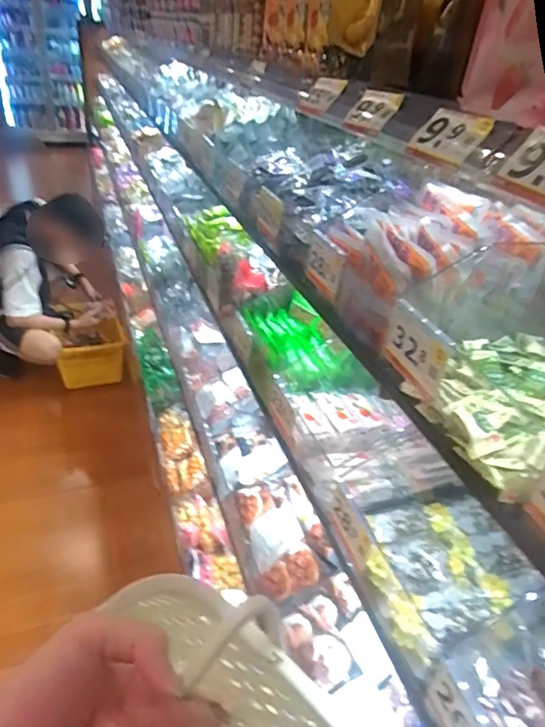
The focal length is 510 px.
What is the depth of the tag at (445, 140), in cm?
50.8
